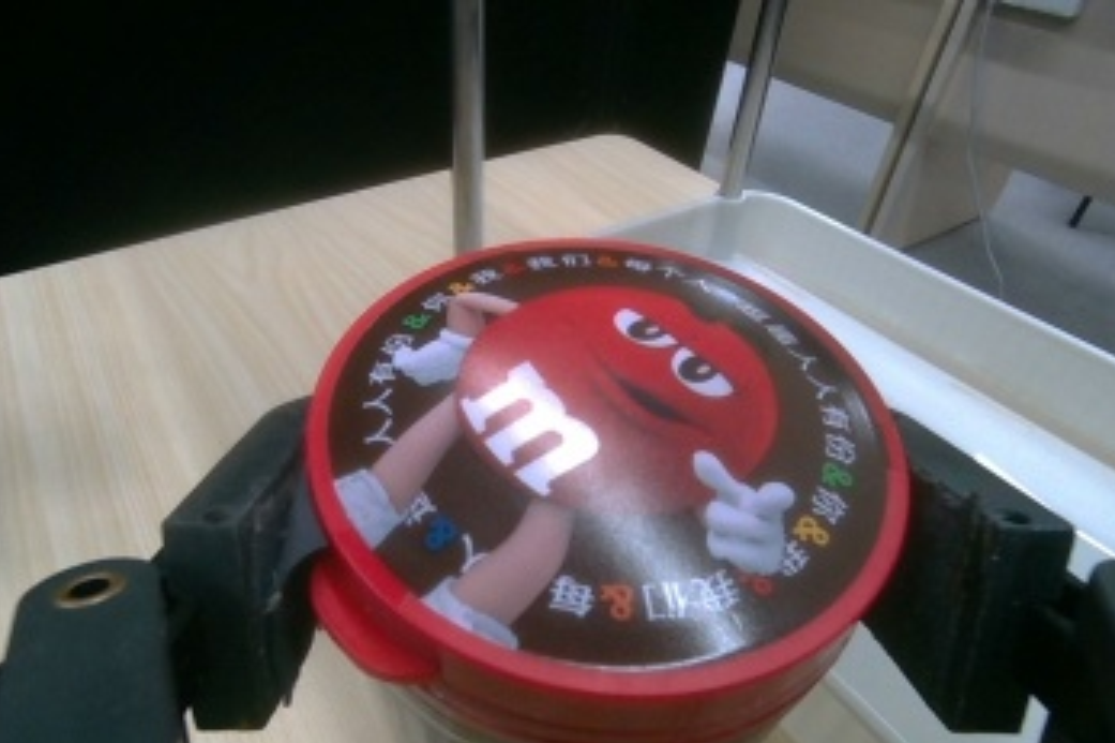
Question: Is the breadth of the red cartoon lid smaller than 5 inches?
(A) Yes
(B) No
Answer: (A)

